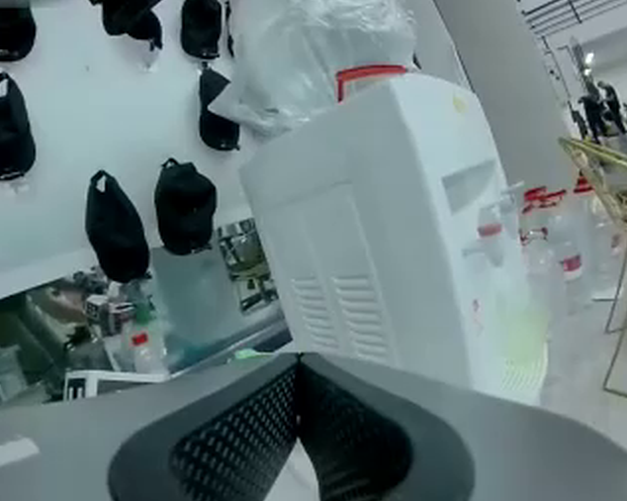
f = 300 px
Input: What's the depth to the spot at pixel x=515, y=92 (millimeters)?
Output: 1299
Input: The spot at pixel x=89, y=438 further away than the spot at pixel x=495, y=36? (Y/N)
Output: N
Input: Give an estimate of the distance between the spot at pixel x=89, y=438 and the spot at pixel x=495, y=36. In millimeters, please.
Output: 1987
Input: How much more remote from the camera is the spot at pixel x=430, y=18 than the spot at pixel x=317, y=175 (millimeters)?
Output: 1122
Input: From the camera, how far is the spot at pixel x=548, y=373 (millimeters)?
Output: 775
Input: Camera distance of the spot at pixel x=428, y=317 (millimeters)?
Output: 274
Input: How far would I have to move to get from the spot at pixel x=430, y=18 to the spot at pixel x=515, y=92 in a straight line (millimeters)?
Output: 688
